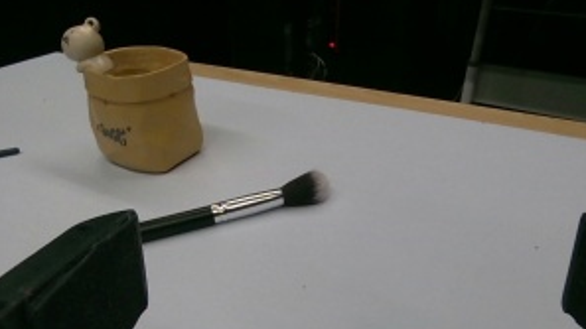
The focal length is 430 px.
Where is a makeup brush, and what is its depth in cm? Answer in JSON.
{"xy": [304, 192], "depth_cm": 27.9}
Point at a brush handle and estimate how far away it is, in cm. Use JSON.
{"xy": [194, 219], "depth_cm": 26.3}
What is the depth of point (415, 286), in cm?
22.6
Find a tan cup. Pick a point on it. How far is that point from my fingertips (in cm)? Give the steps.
Where the fingertips would meet: at (348, 233), depth ≈ 11.2 cm
Tan cup: at (143, 107), depth ≈ 29.8 cm
Ahead = object depth − fingertip depth = 29.8 − 11.2 = 18.6 cm
Right of the fingertips ≈ -12.9 cm
Down from the fingertips ≈ -7.7 cm
Distance = √(ahead² + right² + down²) = √(18.6² + (-12.9)² + (-7.7)²) = 23.9 cm
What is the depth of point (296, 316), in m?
0.211
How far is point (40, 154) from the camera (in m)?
0.360
